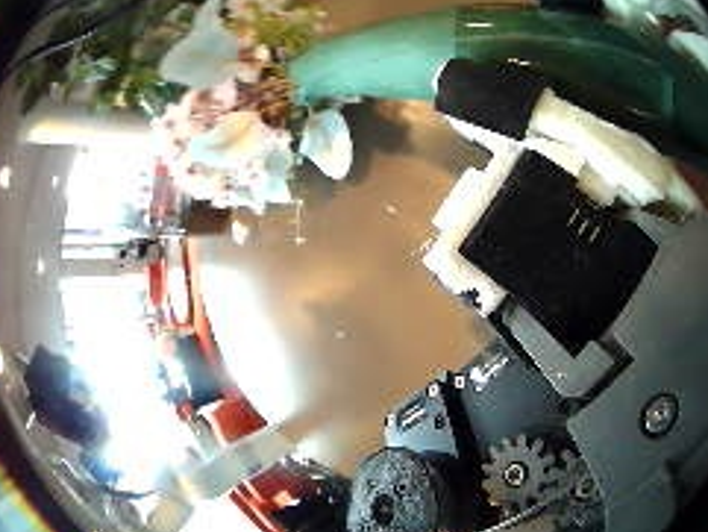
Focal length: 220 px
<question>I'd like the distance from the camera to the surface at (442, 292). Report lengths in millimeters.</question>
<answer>190</answer>
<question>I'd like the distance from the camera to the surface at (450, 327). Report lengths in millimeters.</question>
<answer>187</answer>
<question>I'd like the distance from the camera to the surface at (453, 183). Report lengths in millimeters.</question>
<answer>172</answer>
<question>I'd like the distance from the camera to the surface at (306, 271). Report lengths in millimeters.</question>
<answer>291</answer>
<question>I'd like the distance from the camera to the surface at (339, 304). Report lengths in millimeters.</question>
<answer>262</answer>
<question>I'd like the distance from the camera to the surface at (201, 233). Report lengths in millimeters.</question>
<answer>403</answer>
